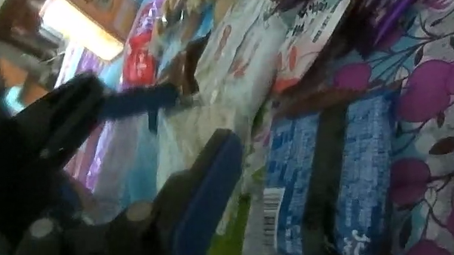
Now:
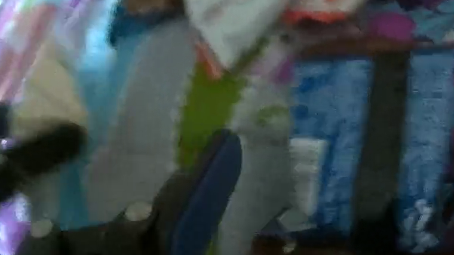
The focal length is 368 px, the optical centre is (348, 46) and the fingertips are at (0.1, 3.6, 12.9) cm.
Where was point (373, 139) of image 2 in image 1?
[318, 182]
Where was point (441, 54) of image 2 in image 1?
[375, 96]
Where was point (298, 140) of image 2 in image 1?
[268, 189]
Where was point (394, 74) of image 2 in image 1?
[336, 123]
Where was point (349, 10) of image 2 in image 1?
[301, 75]
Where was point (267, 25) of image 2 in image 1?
[261, 97]
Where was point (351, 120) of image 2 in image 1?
[304, 168]
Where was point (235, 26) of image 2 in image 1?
[235, 104]
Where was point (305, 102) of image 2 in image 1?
[274, 158]
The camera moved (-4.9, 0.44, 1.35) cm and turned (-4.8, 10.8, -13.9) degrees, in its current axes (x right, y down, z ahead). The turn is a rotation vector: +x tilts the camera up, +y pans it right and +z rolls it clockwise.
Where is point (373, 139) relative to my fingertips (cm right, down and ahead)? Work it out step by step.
In image 1: (318, 182)
Lens distortion: small
Without the rotation = (318, 182) rotated by (4.8, -10.8, 13.9) degrees = (219, 133)
Shift in x = 219 − 373 = -154 px
Pixels from centre = 219 − 348 = -129 px
Depth = (focal length × move right − pixels from centre × move ahead) ÷ shift = (368 × (-4.9) − (-129) × 1.35) ÷ (-154) = (-1803.2 − (-174.15)) ÷ (-154) = -1629.05 ÷ (-154) = 10.6 cm
Right of the camera = (x − centre x) × depth ÷ focal length = (373 − 348) × 10.6 ÷ 368 = 0.7 cm
Down from the camera = (y − centre y) × depth ÷ focal length = (139 − 46) × 10.6 ÷ 368 = 2.7 cm
Offset = (right, down, depth) − fingertips = (0.7, 2.7, 10.6) − (0.1, 3.6, 12.9) = (0.6, -0.9, -2.3) cm
Would the fingertips close on that exact spot? maybe
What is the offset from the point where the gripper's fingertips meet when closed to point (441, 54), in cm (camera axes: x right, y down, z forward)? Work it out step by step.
In image 1: (375, 96)
Lens distortion: small
Without the rotation = (375, 96) rotated by (4.8, -10.8, 13.9) degrees = (297, 62)
Shift in x = 297 − 441 = -144 px
Pixels from centre = 297 − 348 = -51 px
Depth = (focal length × move right − pixels from centre × move ahead) ÷ shift = (368 × (-4.9) − (-51) × 1.35) ÷ (-144) = (-1803.2 − (-68.85)) ÷ (-144) = -1734.35 ÷ (-144) = 12.0 cm
Right of the camera = (x − centre x) × depth ÷ focal length = (441 − 348) × 12.0 ÷ 368 = 3.0 cm
Down from the camera = (y − centre y) × depth ÷ focal length = (54 − 46) × 12.0 ÷ 368 = 0.3 cm
Offset = (right, down, depth) − fingertips = (3.0, 0.3, 12.0) − (0.1, 3.6, 12.9) = (2.9, -3.3, -0.9) cm
Would the fingertips close on that exact spot? no
